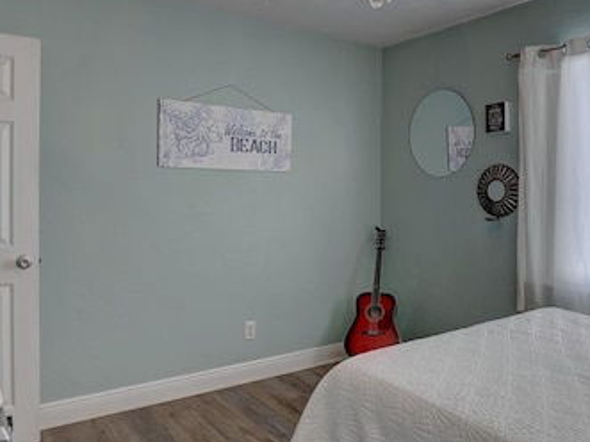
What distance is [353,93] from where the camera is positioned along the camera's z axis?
3.91 m

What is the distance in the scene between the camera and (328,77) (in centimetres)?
378

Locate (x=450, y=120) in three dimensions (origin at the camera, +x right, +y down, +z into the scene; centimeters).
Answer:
(108, -70, 344)

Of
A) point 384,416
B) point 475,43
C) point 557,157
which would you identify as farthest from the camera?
point 475,43

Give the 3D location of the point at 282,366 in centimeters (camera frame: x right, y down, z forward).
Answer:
(-6, 100, 371)

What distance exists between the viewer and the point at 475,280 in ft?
10.9

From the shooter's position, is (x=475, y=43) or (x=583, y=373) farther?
(x=475, y=43)

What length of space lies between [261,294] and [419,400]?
7.03 ft

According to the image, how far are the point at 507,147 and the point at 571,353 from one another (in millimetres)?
1519

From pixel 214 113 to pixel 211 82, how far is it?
192 millimetres

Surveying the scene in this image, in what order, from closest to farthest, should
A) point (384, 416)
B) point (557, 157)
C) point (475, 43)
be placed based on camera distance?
1. point (384, 416)
2. point (557, 157)
3. point (475, 43)

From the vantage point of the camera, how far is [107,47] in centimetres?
301

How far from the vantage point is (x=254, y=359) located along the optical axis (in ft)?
11.8

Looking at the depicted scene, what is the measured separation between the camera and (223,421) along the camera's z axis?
2.97m

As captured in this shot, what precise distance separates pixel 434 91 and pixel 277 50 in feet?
3.75

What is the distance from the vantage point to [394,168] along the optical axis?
397cm

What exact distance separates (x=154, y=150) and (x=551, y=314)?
2389mm

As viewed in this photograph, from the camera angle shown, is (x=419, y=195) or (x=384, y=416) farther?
(x=419, y=195)

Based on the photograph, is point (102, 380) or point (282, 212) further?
point (282, 212)

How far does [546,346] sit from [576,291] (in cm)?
81

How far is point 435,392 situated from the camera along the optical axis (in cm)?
159

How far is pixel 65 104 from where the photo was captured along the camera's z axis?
2.93 metres

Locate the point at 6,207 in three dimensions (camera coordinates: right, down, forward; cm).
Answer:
(-138, -8, 269)
